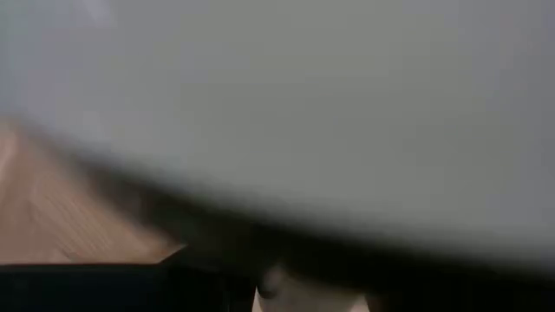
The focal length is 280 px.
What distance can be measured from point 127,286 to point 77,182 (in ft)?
0.147

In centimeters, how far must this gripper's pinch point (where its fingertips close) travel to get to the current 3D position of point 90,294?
8.2

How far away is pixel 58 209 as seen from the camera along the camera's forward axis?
0.066m

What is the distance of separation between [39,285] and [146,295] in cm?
1.3

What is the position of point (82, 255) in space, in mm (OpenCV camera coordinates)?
(-47, 23, 66)

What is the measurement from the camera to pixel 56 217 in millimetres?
66

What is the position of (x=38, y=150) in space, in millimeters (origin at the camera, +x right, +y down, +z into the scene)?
(-58, -2, 66)

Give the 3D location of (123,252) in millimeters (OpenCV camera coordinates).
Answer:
(-37, 22, 65)

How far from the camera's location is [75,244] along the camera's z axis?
0.216ft

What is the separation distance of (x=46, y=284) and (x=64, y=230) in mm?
39

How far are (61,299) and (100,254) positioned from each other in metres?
0.034

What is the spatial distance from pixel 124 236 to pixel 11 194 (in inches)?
1.09

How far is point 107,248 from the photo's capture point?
6.5cm

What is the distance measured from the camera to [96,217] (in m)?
0.066

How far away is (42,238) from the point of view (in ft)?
0.215

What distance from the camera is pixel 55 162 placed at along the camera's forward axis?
66 millimetres

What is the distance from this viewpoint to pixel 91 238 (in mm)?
66

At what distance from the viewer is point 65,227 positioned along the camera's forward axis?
0.066m

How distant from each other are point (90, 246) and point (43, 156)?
24 millimetres
